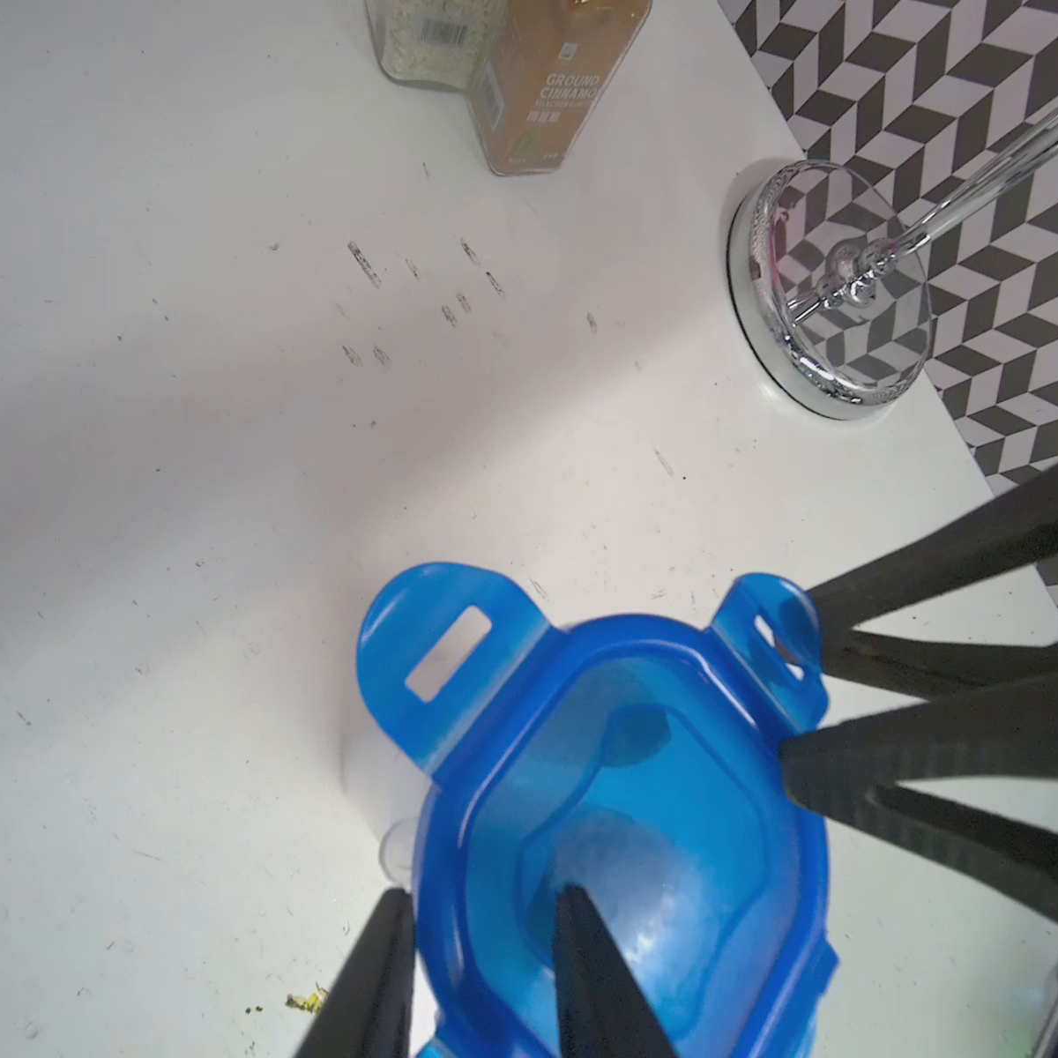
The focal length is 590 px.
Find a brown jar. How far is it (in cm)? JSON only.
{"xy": [562, 41], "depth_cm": 23.7}
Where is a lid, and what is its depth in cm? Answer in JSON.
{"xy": [597, 740], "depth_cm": 11.1}
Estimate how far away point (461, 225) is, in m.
0.289
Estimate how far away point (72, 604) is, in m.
0.207
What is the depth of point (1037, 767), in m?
0.092
